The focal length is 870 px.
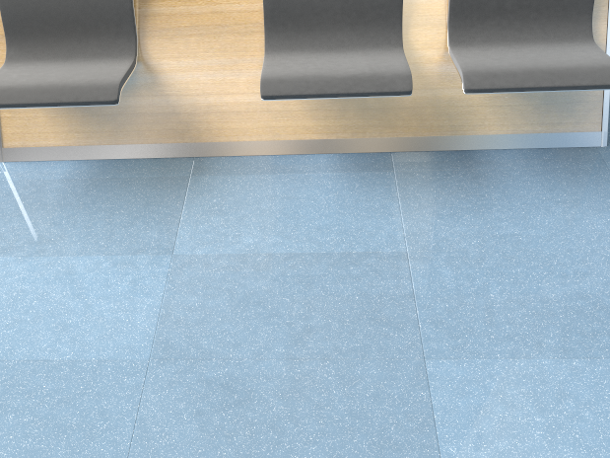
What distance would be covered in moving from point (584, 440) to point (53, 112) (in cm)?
219

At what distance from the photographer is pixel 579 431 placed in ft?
7.00

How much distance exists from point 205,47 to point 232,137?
35 cm

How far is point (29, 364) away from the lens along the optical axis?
2.35m

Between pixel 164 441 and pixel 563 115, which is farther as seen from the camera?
pixel 563 115

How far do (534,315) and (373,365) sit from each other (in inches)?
19.6

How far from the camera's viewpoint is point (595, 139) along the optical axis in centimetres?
326

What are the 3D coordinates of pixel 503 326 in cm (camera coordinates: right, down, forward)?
(54, 27, 245)

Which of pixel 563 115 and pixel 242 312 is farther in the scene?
pixel 563 115

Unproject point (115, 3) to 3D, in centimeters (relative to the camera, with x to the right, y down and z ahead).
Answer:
(-68, -81, 310)

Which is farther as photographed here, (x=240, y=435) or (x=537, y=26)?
(x=537, y=26)

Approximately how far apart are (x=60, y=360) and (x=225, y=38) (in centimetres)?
140

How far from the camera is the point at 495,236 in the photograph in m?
2.81

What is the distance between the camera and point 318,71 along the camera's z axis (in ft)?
9.57

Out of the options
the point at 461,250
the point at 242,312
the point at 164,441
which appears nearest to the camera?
the point at 164,441

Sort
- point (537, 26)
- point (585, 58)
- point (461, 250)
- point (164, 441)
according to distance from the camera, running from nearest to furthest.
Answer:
point (164, 441) < point (461, 250) < point (585, 58) < point (537, 26)

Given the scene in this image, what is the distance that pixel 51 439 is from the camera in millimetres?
2126

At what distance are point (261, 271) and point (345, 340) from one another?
399 millimetres

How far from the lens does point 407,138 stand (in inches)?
129

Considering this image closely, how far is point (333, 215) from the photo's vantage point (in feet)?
9.63

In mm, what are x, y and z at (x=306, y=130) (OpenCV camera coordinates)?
(6, -366, 3269)

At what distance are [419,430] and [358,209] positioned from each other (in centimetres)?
99

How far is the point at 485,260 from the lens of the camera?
8.89ft
